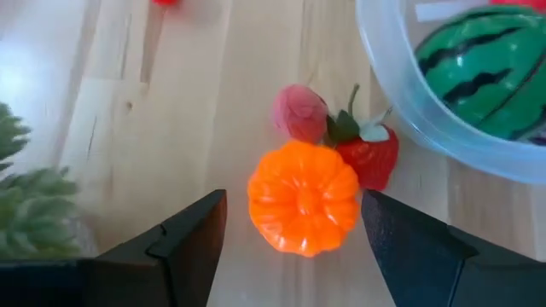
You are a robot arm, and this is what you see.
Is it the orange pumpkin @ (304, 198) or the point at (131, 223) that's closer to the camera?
the orange pumpkin @ (304, 198)
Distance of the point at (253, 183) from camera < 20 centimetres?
yes
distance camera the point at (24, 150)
about 15.9 centimetres
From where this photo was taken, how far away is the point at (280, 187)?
about 12.1 centimetres
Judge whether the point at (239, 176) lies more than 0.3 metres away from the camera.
no
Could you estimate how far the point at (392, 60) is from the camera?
about 11.7 centimetres
